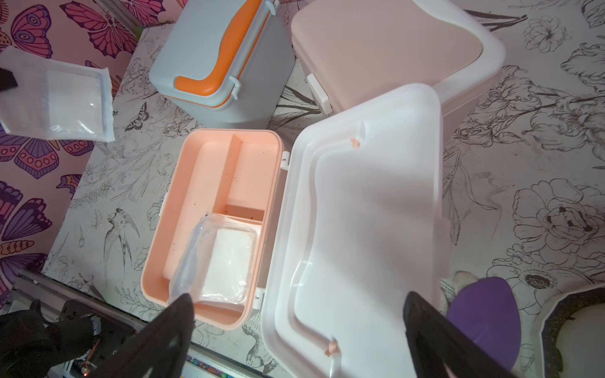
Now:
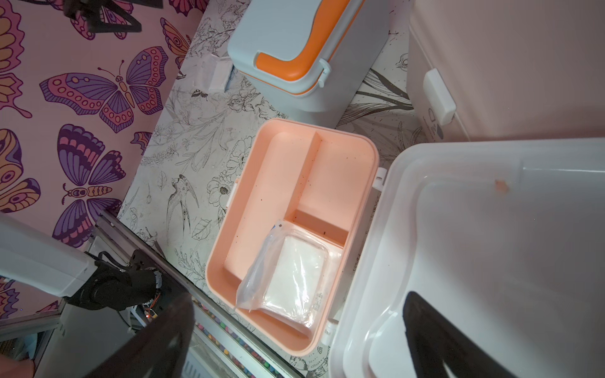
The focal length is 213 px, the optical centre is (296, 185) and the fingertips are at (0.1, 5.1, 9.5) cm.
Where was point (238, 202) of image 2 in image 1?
[170, 210]
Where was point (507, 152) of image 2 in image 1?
[354, 117]
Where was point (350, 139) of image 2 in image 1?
[261, 134]
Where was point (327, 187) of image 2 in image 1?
[250, 179]
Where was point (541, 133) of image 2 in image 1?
[371, 96]
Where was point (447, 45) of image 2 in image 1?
[313, 55]
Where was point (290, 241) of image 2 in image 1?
[222, 232]
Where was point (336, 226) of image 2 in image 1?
[261, 209]
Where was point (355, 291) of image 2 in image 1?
[276, 254]
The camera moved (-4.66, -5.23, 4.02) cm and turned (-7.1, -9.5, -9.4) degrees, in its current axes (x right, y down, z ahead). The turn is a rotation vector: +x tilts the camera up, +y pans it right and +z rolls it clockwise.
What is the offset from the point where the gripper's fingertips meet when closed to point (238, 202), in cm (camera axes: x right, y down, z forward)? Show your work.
Same point in image 1: (170, 210)
Lens distortion: small
With the camera's turn undone = (170, 210) rotated by (7.1, 9.5, 9.4) degrees = (214, 166)
Shift in y = 166 - 202 = -36 px
Pixels from centre = 166 - 185 = -19 px
Depth = (focal length × move down - pixels from centre × move ahead) / shift = (213 × (-5.23) - (-19) × 4.02) / (-36) = (-1113.99 - (-76.38)) / (-36) = -1037.61 / (-36) = 28.8 cm
Right of the camera ≈ -8.0 cm
Down from the camera ≈ 2.1 cm
Offset = (right, down, depth) - fingertips = (-8.0, 2.1, 28.8) - (0.1, 5.1, 9.5) = (-8.1, -3.0, 19.3) cm
Would the fingertips close on that exact spot? no
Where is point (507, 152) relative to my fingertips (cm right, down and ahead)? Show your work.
Same point in image 1: (354, 117)
Lens distortion: small
With the camera's turn undone = (354, 117) rotated by (7.1, 9.5, 9.4) degrees = (412, 96)
Shift in x = 412 - 507 = -95 px
Pixels from centre = 412 - 296 = 116 px
Depth = (focal length × move right - pixels from centre × move ahead) / shift = (213 × (-4.66) - 116 × 4.02) / (-95) = (-992.58 - 466.32) / (-95) = -1458.9 / (-95) = 15.4 cm
Right of the camera ≈ 15.3 cm
Down from the camera ≈ -2.2 cm
Offset = (right, down, depth) - fingertips = (15.3, -2.2, 15.4) - (0.1, 5.1, 9.5) = (15.2, -7.3, 5.9) cm
Would the fingertips close on that exact spot? no
